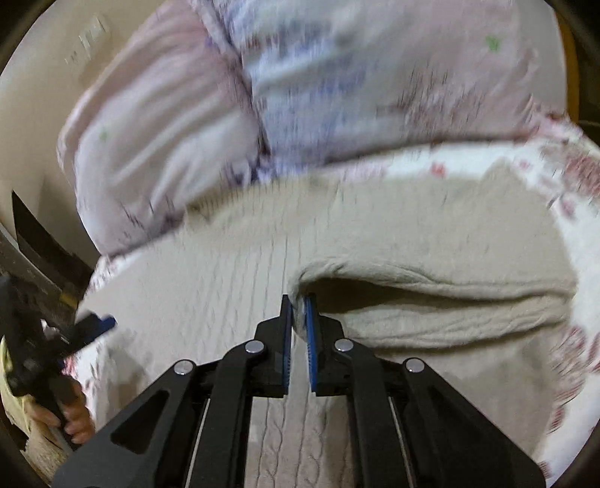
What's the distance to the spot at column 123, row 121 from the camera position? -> 21.6 cm
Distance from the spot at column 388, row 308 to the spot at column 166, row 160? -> 30.8 cm
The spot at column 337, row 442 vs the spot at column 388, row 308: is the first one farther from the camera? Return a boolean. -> False
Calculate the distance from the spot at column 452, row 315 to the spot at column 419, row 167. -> 17.4 cm
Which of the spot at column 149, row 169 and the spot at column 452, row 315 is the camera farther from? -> The spot at column 149, row 169
